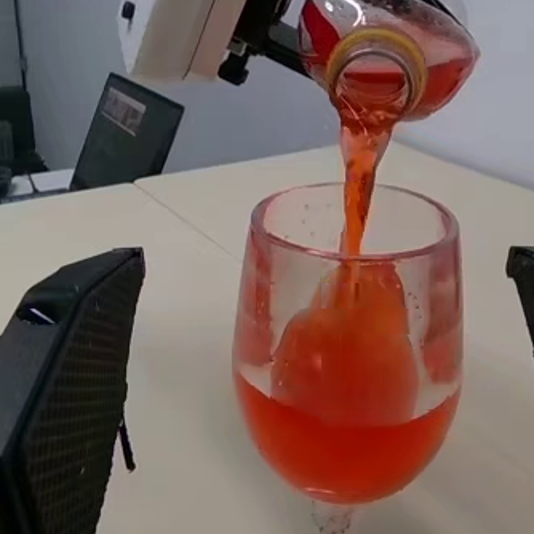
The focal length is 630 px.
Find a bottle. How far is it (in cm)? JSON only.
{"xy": [389, 58], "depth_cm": 19.4}
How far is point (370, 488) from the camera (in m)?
0.187
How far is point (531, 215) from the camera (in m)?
0.677
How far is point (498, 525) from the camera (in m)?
0.293
